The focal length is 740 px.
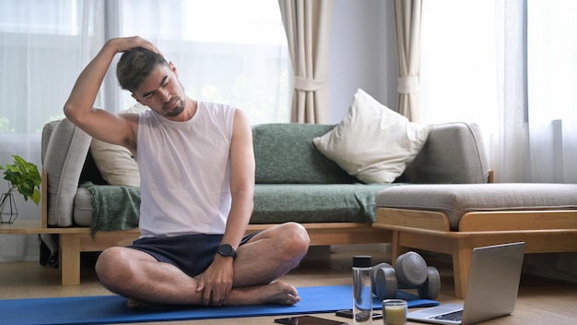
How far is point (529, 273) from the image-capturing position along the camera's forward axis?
3.60 m

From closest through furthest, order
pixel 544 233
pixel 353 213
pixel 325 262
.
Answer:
1. pixel 544 233
2. pixel 353 213
3. pixel 325 262

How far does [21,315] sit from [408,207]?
1.63 meters

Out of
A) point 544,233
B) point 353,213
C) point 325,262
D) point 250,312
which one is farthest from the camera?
point 325,262

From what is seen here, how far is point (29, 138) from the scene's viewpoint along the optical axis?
457cm

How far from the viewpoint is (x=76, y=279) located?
3312mm

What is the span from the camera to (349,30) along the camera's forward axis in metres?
5.30

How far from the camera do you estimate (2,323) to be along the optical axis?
229 centimetres

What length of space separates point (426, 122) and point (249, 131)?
2536mm

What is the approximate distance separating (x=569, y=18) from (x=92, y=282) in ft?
8.25

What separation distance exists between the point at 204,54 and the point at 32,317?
9.09 ft

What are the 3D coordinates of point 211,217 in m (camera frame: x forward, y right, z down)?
(2.50, -0.26, 0.19)

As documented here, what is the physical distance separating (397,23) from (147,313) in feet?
10.6

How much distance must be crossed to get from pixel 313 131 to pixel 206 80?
0.91 m

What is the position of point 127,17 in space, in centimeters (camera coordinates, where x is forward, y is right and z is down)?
(477, -104, -94)

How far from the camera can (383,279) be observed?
8.91 feet

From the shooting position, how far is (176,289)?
7.94ft

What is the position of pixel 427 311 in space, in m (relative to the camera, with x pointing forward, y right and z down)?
(2.46, 0.46, 0.49)

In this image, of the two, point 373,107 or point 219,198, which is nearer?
point 219,198

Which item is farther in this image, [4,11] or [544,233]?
[4,11]

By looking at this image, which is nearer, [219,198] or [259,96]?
[219,198]

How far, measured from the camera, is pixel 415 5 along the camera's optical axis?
4910 millimetres

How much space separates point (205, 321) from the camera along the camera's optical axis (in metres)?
2.30
